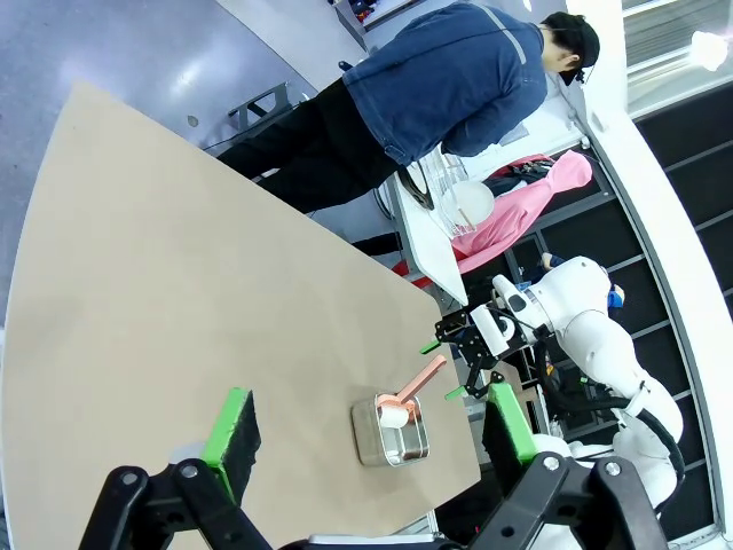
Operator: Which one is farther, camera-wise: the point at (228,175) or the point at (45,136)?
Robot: the point at (45,136)
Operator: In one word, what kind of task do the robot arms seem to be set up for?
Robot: Manipulation
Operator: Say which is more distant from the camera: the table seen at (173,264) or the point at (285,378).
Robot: the point at (285,378)
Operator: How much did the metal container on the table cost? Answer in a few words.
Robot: Can't tell from the photo.
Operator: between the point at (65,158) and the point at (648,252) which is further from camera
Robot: the point at (648,252)
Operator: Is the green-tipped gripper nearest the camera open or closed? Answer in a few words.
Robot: It is open.
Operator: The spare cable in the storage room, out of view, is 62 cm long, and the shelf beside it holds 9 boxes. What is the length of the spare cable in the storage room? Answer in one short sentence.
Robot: The spare cable is 62 cm long.
